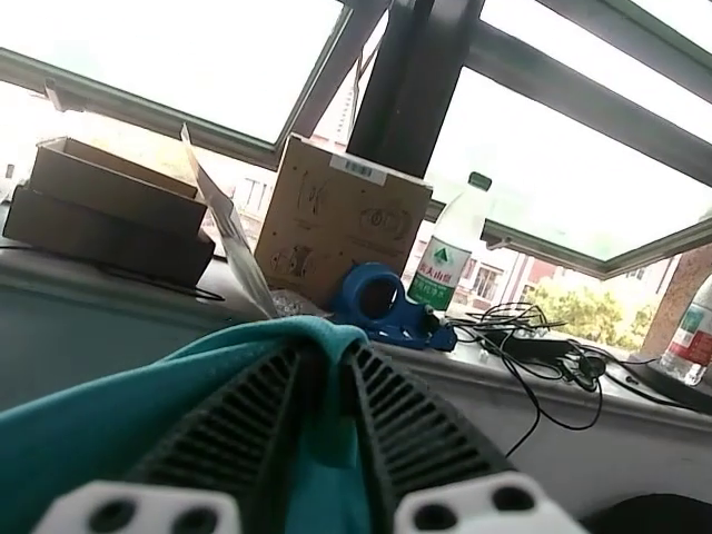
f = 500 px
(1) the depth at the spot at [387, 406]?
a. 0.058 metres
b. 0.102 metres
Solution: b
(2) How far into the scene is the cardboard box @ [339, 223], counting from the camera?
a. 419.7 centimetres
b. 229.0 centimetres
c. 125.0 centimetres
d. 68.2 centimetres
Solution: d
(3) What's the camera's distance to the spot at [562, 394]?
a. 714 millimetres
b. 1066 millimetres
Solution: a
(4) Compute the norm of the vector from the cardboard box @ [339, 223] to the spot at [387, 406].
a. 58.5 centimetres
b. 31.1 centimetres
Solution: a
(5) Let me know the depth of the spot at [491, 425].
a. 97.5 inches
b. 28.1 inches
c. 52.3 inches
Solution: b
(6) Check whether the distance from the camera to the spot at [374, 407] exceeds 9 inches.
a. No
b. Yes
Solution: a
